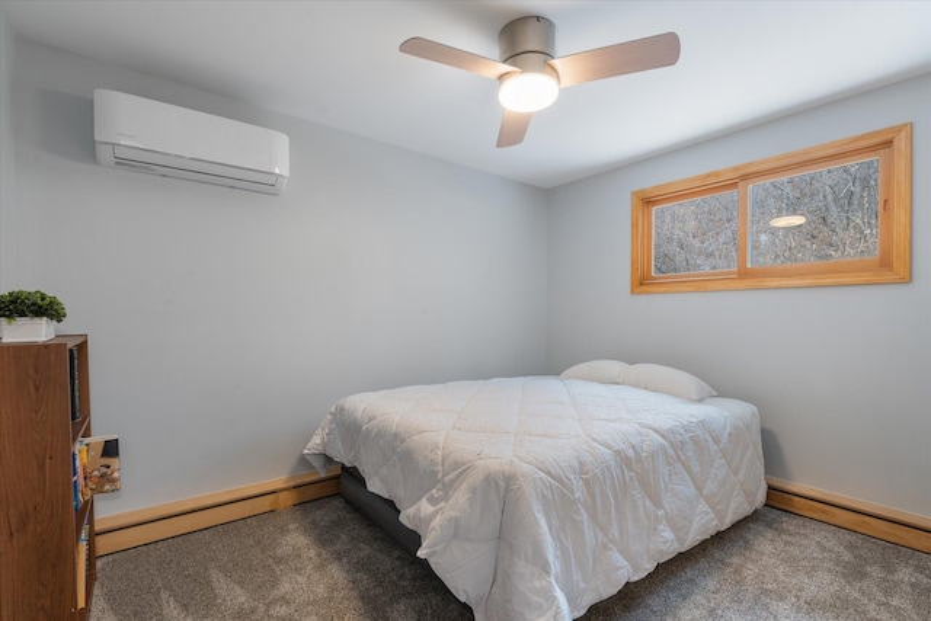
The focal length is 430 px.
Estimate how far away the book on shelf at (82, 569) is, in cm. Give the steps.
Edge pixels: (85, 519), (80, 609)
Real size ~ 31.4 cm
Size in pixels = sqrt((85 - 80)**2 + (609 - 519)**2) = 90 px
Depth = focal length * real size / size in pixels = 430 * 31.4 / 90 = 150.0 cm
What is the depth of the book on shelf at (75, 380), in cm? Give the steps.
Edge pixels: (73, 348), (75, 420)
Real size ~ 25.7 cm
Size in pixels = sqrt((75 - 73)**2 + (420 - 348)**2) = 72 px
Depth = focal length * real size / size in pixels = 430 * 25.7 / 72 = 153.5 cm
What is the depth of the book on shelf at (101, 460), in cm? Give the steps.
Edge pixels: (100, 435), (104, 493)
Real size ~ 22.2 cm
Size in pixels = sqrt((104 - 100)**2 + (493 - 435)**2) = 58 px
Depth = focal length * real size / size in pixels = 430 * 22.2 / 58 = 164.6 cm
